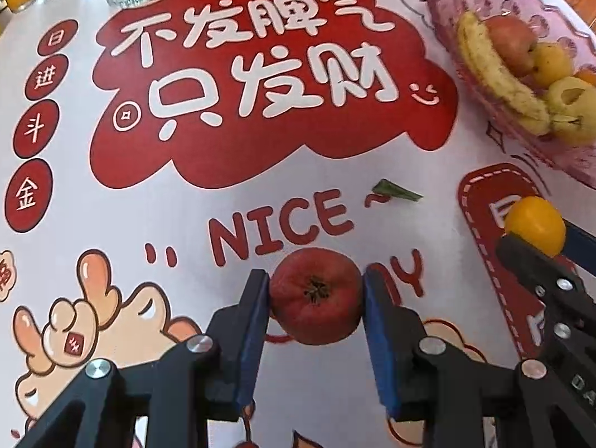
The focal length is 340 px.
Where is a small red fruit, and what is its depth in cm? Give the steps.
Pixel: (313, 285)
Opposite edges: (316, 247), (316, 344)
Apparent span = 344 - 247 = 97 px
Actual span ~ 3.3 cm
Depth = focal length * actual span / apparent span = 340 * 3.3 / 97 = 11.6 cm
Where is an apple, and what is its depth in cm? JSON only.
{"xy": [512, 38], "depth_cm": 26.0}
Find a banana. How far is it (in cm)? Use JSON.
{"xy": [474, 43], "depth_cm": 25.3}
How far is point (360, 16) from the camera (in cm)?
32.5
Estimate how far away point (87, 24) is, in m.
0.291
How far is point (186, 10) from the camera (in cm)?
30.5
